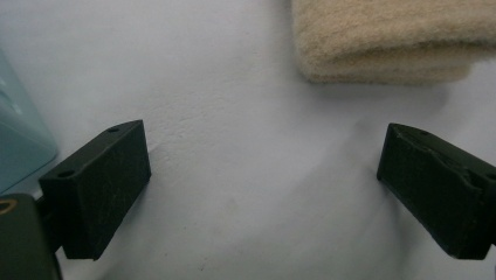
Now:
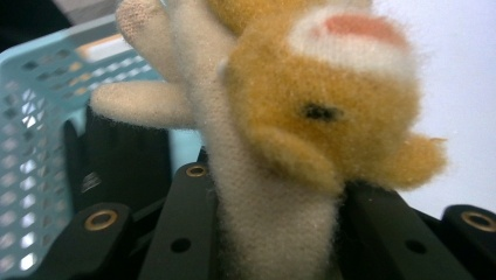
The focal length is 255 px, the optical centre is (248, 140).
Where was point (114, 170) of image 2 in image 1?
out of view
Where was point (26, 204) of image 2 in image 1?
out of view
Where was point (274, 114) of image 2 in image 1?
out of view
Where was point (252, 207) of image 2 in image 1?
out of view
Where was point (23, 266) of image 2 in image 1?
out of view
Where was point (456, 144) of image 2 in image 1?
out of view
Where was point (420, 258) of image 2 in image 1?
on the gripper
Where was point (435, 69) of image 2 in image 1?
out of view
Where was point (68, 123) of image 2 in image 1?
out of view
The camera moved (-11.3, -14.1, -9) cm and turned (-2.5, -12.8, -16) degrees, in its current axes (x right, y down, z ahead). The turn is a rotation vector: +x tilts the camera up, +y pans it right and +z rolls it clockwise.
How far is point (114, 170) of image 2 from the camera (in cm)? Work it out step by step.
In image 1: out of view, so can't triangulate
Depth by eye ≈ 22.1 cm
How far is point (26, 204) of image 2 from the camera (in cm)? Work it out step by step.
In image 1: out of view, so can't triangulate
Depth by eye ≈ 19.6 cm
